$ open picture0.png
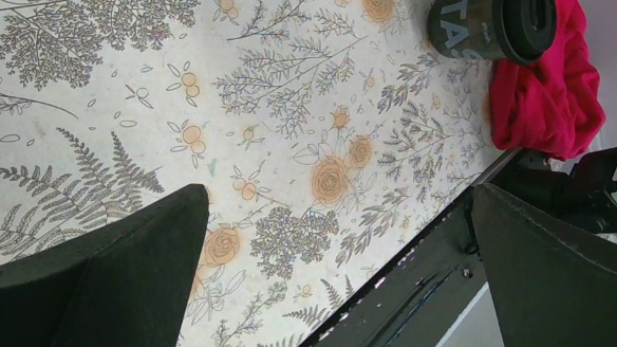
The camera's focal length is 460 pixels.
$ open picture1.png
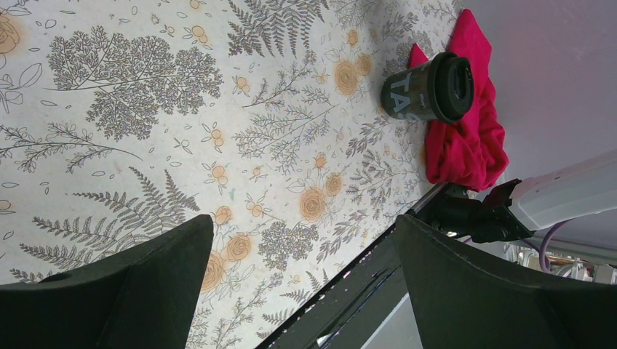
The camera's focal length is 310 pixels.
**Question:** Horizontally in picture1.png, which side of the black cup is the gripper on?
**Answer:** left

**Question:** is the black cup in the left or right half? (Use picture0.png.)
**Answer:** right

